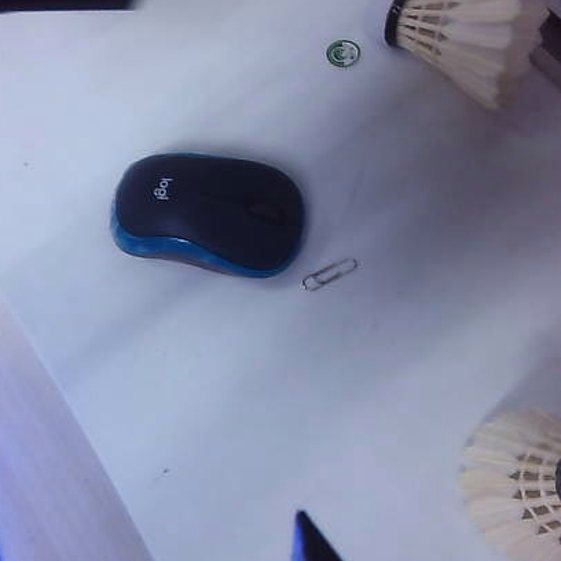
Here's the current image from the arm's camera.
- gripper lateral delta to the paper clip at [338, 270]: 7 cm right
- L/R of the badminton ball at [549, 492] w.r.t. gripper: Right
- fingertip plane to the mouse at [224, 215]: 20 cm
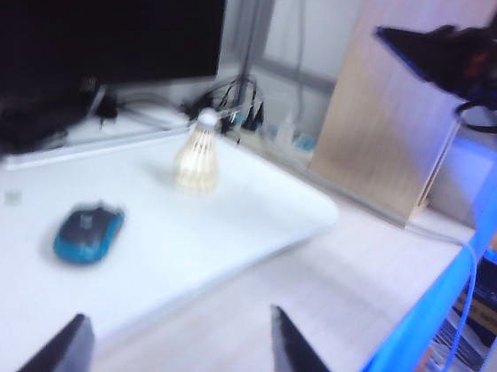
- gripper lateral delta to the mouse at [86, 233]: 12 cm left
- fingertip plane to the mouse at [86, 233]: 25 cm
